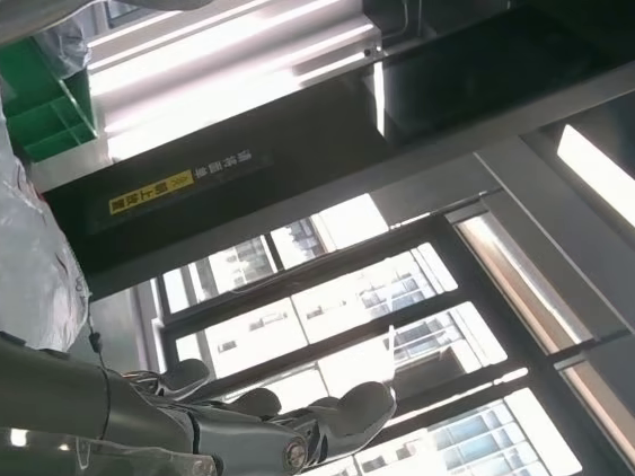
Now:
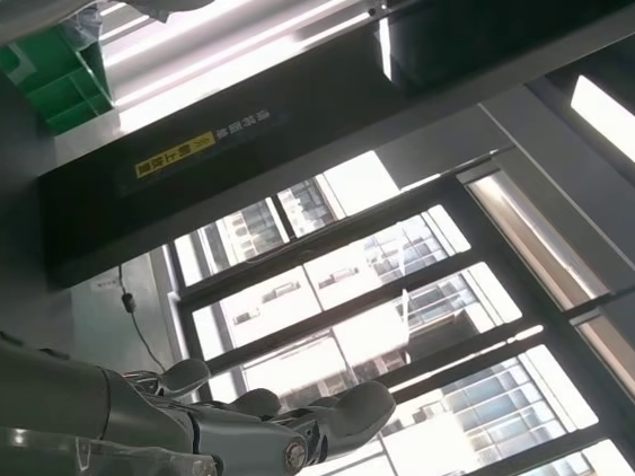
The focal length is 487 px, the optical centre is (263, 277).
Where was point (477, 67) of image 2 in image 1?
[468, 118]
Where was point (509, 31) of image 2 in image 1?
[500, 84]
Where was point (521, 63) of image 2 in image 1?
[512, 117]
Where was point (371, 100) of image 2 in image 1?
[358, 147]
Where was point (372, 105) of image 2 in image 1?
[359, 152]
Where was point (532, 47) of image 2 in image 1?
[524, 102]
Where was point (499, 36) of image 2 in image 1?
[490, 89]
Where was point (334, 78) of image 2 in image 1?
[321, 121]
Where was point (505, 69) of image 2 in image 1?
[496, 122]
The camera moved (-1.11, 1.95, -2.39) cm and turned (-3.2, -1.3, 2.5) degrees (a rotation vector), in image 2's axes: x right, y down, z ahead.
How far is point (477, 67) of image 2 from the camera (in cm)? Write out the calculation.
Match in image 1: (468, 118)
Lens distortion: small
With the camera's turn undone = (468, 118) rotated by (3.2, 1.3, -2.5) degrees = (478, 76)
Shift in y = 76 - 67 = 9 px, too small to triangulate
Estimated depth ≈ 44.0 cm
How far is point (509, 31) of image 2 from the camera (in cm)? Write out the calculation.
Match in image 1: (500, 84)
Lens distortion: small
With the camera's turn undone = (500, 84) rotated by (3.2, 1.3, -2.5) degrees = (510, 38)
Shift in y = 38 - 31 = 7 px, too small to triangulate
Estimated depth ≈ 44.7 cm
